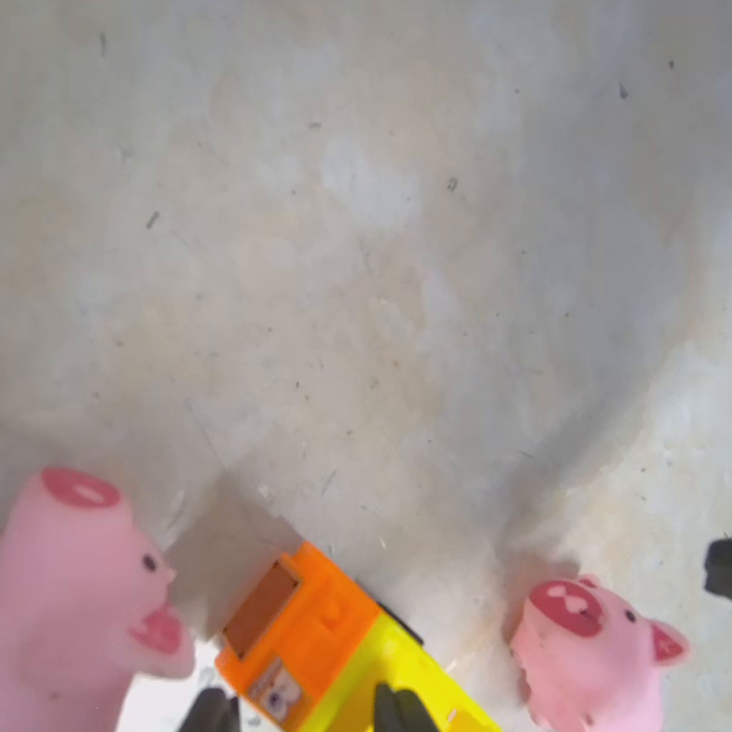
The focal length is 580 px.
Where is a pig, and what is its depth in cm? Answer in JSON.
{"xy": [592, 653], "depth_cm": 12.7}
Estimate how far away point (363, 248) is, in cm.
12.0
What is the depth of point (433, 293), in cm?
12.8
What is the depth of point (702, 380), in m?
0.172
